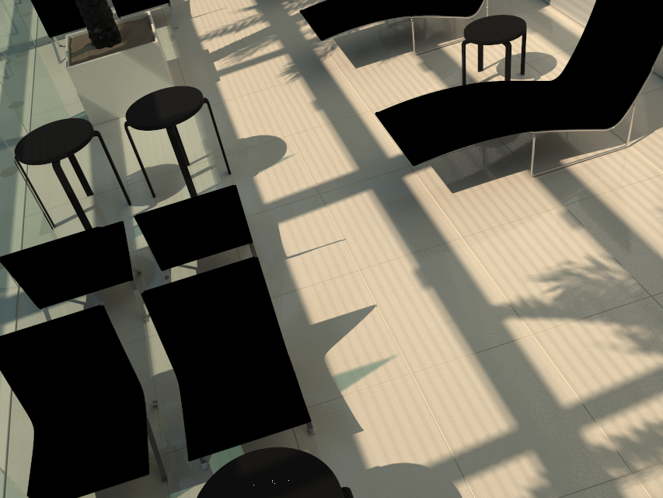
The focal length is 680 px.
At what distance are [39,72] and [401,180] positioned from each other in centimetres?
425

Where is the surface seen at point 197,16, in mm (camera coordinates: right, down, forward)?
(-1819, -3073, 9957)

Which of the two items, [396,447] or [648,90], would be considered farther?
[648,90]

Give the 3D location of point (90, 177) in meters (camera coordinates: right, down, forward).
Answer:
(-2.41, -0.70, 7.00)

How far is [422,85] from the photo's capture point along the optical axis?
7.26 meters

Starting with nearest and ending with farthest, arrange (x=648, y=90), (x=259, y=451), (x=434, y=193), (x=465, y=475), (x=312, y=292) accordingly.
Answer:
(x=259, y=451), (x=465, y=475), (x=312, y=292), (x=434, y=193), (x=648, y=90)

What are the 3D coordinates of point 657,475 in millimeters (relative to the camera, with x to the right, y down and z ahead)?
(1709, 1166, 3419)

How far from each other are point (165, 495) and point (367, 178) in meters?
3.33

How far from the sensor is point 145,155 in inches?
281

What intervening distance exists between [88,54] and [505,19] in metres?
4.33

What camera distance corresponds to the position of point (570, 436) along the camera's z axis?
369 cm

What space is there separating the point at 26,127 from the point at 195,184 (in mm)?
2642

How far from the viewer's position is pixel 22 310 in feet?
17.9

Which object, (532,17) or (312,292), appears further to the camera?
(532,17)

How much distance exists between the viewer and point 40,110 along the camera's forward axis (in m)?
7.86

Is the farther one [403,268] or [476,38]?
[476,38]

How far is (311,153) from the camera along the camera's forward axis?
21.7 ft

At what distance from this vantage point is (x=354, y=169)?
6261 millimetres

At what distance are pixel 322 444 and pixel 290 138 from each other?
373cm

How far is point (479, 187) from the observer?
226 inches

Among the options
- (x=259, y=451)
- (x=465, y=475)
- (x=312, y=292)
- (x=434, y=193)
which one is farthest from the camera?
(x=434, y=193)

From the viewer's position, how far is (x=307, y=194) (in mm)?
6081

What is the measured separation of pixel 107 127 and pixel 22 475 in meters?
4.63
